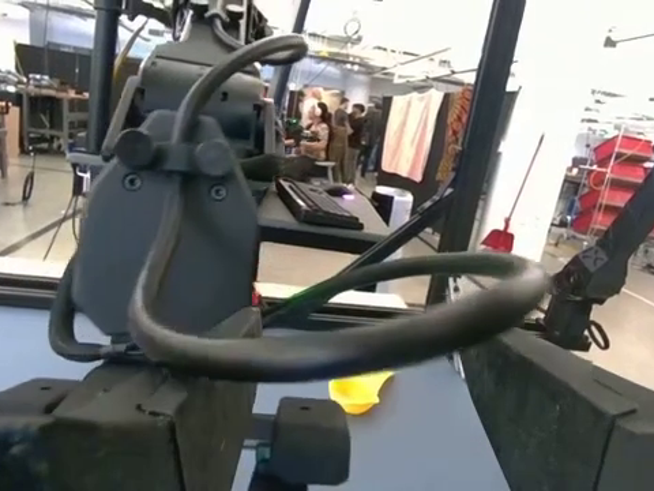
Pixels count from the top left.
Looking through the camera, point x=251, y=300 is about 15.2 centimetres away.
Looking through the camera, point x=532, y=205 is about 408.0 centimetres away.
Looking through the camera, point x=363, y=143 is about 495.7 centimetres away.
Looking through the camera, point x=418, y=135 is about 481.7 centimetres away.
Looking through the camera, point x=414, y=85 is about 493.2 centimetres away.
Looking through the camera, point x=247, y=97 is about 23.1 centimetres away.
